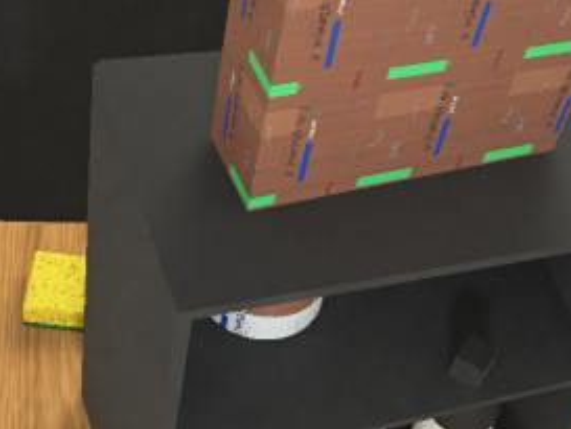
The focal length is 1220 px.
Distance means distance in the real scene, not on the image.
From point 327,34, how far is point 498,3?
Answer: 10 cm
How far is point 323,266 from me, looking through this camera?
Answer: 68 cm
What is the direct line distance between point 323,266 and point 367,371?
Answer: 19 cm
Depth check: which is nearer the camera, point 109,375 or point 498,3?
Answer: point 498,3
